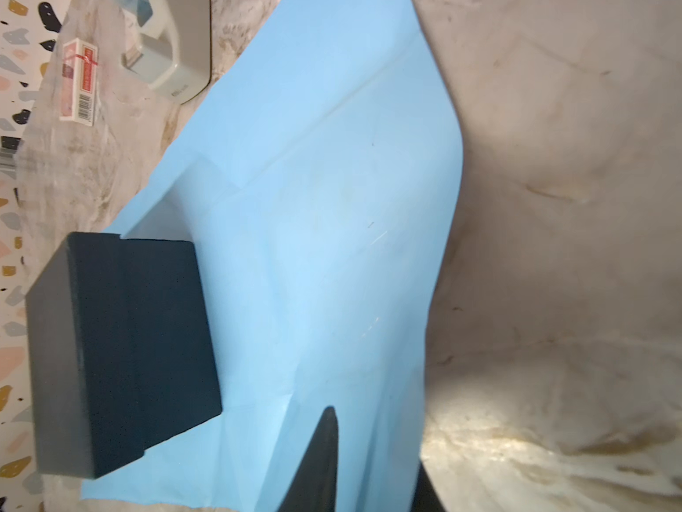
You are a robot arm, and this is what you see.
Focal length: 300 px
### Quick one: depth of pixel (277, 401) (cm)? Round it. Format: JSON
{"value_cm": 19}

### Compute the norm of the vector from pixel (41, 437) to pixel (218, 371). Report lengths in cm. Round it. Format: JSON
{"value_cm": 13}

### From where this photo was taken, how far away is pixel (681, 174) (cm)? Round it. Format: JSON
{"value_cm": 8}

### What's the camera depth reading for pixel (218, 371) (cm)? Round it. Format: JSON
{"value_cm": 22}

